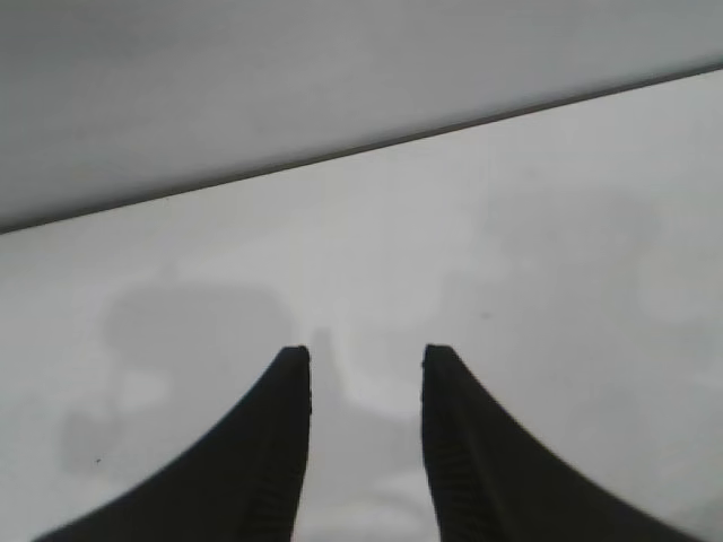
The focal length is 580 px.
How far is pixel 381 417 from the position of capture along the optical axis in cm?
28.0

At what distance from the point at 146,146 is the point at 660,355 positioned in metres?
0.278

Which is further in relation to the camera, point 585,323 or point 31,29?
point 585,323

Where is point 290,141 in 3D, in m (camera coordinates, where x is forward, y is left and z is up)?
(0.305, 0.041, 0.060)

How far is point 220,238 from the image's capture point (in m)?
0.290

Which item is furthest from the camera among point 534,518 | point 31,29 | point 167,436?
point 167,436

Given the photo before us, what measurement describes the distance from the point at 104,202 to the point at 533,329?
0.746ft

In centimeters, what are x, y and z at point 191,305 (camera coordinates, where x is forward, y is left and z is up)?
(28.0, 8.5, -2.4)

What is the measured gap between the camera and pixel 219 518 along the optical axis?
0.210ft

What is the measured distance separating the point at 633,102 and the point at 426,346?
0.192 metres

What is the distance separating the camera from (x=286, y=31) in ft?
0.751

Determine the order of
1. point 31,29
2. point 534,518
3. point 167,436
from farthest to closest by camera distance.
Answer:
point 167,436 → point 31,29 → point 534,518

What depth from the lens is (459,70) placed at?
29.7 cm

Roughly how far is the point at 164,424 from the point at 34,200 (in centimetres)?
12.2

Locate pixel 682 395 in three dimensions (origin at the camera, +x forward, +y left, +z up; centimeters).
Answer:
(30.3, -16.2, -7.2)

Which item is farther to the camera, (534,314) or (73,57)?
(534,314)

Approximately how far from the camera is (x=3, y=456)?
10.02 inches

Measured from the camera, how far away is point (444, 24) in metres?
0.255

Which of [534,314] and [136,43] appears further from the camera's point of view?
[534,314]

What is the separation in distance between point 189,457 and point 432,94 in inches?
10.36

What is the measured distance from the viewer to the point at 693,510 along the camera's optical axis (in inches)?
11.36

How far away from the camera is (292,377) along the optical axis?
10.3 cm

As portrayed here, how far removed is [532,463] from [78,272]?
25.4 cm
